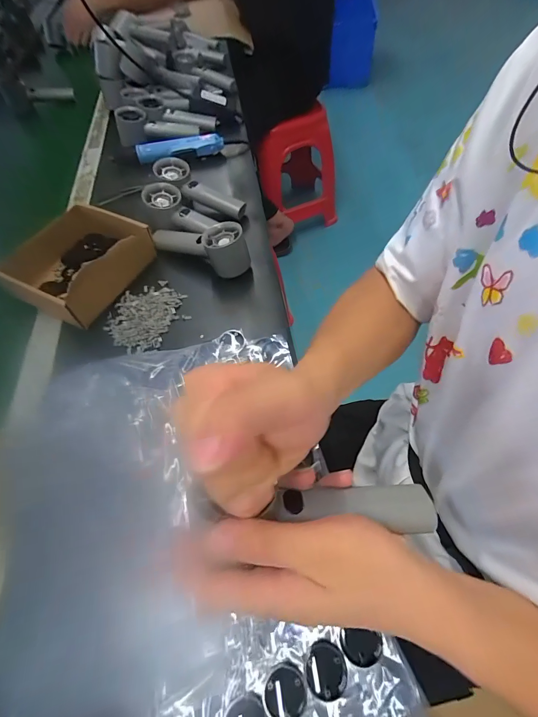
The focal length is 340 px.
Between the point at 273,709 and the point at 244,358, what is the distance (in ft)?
0.945

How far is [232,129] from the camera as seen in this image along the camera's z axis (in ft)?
2.599

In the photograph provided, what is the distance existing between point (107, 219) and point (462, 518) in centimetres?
57.4

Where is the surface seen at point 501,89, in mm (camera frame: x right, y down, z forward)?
(148, -172, 217)

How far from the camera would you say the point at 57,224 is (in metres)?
0.512

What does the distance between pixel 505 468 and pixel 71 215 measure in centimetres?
60.4

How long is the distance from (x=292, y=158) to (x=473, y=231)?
5.537 feet

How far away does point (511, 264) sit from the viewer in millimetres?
212

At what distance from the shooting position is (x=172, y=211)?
0.515 metres

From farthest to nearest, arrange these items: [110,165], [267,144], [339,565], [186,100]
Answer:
1. [267,144]
2. [186,100]
3. [110,165]
4. [339,565]

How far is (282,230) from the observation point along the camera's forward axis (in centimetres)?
152.2

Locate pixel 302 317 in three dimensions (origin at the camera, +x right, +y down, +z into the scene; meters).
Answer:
(0.181, -0.217, 1.817)

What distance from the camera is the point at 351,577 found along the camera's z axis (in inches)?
6.93

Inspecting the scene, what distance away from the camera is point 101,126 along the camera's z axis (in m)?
0.767

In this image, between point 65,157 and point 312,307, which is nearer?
point 65,157

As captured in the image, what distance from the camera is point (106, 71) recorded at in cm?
71.3

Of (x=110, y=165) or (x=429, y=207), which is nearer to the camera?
(x=429, y=207)

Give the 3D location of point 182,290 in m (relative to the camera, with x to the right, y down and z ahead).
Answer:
(-0.124, -0.097, 0.488)

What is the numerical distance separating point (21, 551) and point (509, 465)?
0.412 m

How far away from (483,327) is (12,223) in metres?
1.228

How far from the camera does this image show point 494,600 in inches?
8.07

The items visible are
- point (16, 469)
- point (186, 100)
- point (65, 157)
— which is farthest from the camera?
point (65, 157)

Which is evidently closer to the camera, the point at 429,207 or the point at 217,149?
the point at 429,207
